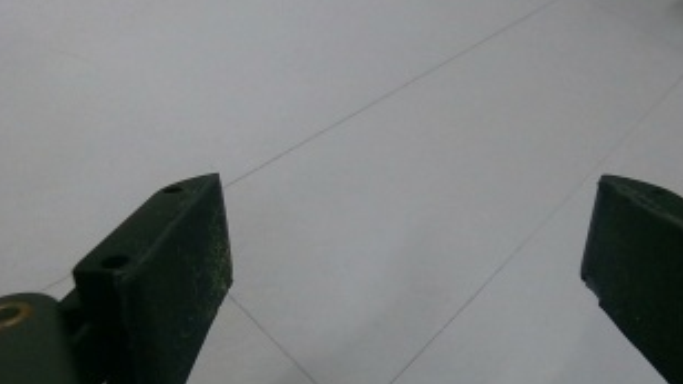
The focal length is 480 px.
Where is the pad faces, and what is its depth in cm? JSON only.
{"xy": [185, 280], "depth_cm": 8.5}
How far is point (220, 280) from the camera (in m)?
0.102
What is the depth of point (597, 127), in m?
0.237
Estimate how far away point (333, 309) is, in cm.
15.2
